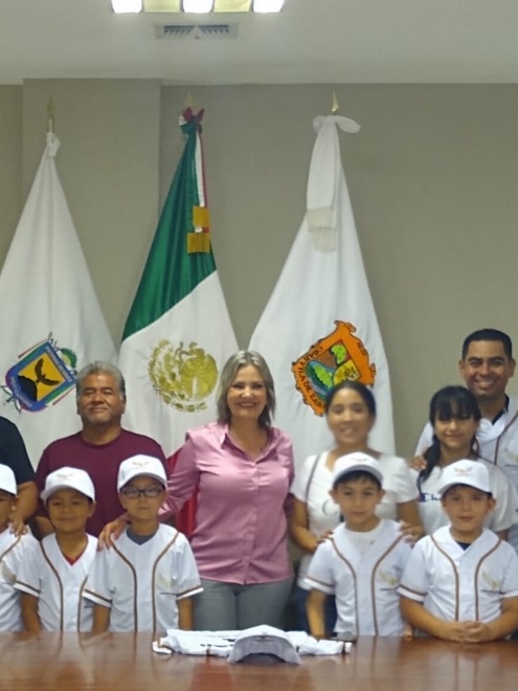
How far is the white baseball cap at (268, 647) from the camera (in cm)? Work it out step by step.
Endpoints: (227, 658), (300, 659)
Physical size ≈ 19.5 cm
Apparent size = sqrt((300 - 227)^2 + (659 - 658)^2) = 73 px
Focal length ≈ 1240 px
Depth = focal length * physical size / apparent size = 1240 * 19.5 / 73 = 331.2 cm
